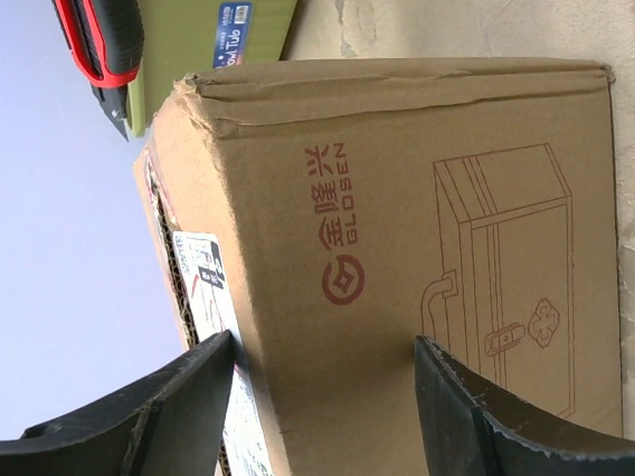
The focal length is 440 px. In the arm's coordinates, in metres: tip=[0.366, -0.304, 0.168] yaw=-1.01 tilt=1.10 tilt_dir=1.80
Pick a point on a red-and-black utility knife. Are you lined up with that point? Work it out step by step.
Red-and-black utility knife: pixel (102, 28)
Going straight down, the gripper lands at: (325, 343)
Gap right in the image: about -0.081 m
Gap up in the image: about 0.092 m
Image right, in the arm's axes = (cos(yaw), sin(yaw)) = (cos(-1.01), sin(-1.01)) = (0.532, -0.847)
Image up, in the arm's axes = (-sin(yaw), cos(yaw)) = (0.847, 0.532)
Move = gap right * image right + gap up * image up = -0.081 * (0.532, -0.847) + 0.092 * (0.847, 0.532) = (0.035, 0.118) m
Goal = tip + move = (0.366, -0.304) + (0.035, 0.118) = (0.401, -0.186) m
Distance to move = sqrt(0.035^2 + 0.118^2) = 0.123 m
Lined up (within 0.02 m)? 0.123 >= 0.02, so no
